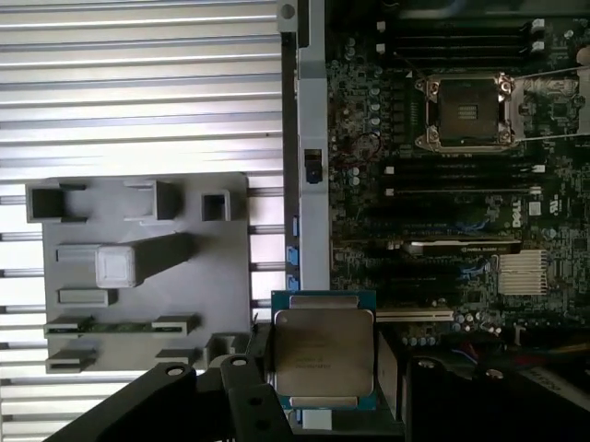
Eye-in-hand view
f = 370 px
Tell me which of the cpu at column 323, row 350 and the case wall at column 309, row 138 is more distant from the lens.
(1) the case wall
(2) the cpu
1
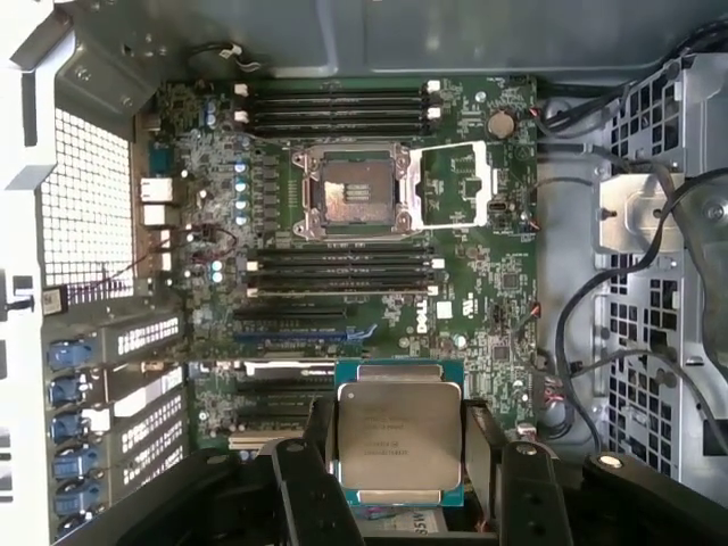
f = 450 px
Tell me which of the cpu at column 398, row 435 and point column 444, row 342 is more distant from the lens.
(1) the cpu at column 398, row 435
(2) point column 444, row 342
2
